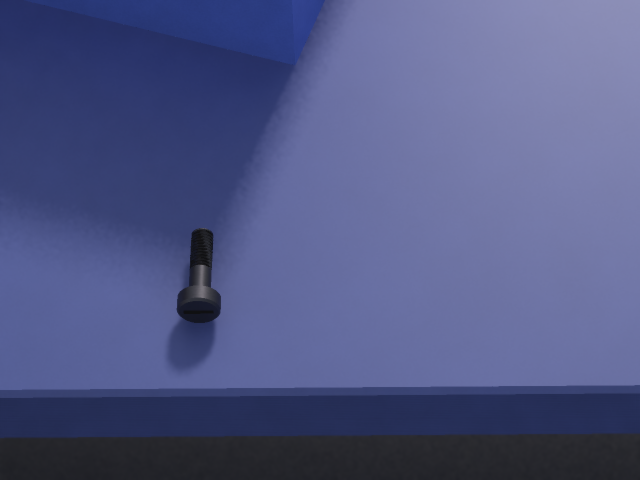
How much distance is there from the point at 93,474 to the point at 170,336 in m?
0.944

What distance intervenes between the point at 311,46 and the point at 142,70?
6.5 centimetres

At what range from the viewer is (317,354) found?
0.732 metres

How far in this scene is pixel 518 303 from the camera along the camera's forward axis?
74.3 centimetres

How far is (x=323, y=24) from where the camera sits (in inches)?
32.40

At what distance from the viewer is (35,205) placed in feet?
2.539

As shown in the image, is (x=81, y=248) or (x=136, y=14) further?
(x=136, y=14)

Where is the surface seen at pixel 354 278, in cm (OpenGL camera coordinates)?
(1.2, -1.4, -75.1)

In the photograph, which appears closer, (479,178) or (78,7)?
(479,178)

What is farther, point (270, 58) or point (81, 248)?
point (270, 58)

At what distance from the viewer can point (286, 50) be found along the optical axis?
2.643 ft

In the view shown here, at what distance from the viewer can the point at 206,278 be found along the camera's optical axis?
0.739m

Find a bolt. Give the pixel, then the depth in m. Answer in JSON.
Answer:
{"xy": [199, 289], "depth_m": 0.731}

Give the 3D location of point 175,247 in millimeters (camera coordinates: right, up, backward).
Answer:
(-52, -3, -761)

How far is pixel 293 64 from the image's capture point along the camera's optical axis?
81.1 centimetres

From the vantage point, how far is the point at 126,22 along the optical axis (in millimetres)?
824

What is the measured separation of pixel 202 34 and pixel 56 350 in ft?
0.485
